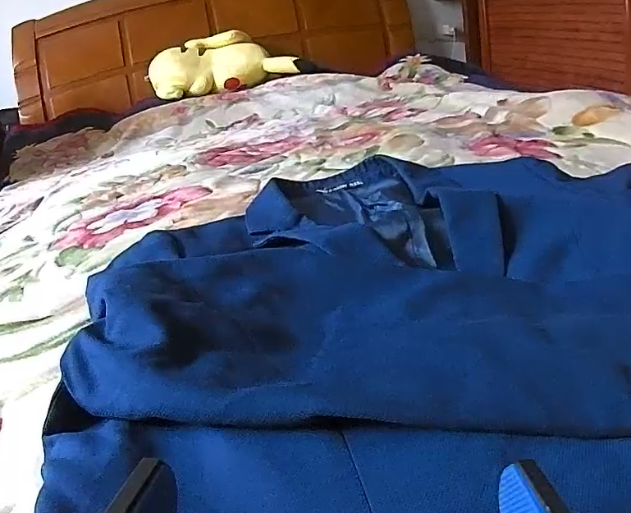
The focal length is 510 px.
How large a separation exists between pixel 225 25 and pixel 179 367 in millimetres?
1650

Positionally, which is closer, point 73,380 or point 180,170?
point 73,380

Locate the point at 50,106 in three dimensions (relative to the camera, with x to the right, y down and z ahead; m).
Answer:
(-0.903, -0.549, 1.524)

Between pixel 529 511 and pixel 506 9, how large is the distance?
1578mm

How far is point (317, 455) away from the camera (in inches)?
7.32

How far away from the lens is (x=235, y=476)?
0.591ft

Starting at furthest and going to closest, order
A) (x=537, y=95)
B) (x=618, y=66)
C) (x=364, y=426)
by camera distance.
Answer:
(x=618, y=66) → (x=537, y=95) → (x=364, y=426)

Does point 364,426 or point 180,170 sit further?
point 180,170

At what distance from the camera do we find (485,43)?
1487 millimetres

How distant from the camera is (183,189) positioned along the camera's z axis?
2.221 feet

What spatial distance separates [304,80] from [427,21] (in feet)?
2.432

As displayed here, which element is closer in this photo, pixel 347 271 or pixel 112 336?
pixel 112 336

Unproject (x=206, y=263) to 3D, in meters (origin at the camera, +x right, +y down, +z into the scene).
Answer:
(-0.070, 0.003, 0.323)

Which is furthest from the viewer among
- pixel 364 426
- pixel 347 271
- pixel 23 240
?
pixel 23 240

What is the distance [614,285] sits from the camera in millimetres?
273

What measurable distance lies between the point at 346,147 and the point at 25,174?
2.749 feet

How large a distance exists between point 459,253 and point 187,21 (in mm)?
1570

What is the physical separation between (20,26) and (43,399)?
1732 mm

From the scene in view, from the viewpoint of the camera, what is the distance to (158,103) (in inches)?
57.54

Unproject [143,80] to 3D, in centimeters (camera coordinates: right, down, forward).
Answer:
(-57.9, -61.5, 158.2)

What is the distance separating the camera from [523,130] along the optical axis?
718 mm

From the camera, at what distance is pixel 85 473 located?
18.3 cm

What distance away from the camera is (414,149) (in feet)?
2.088
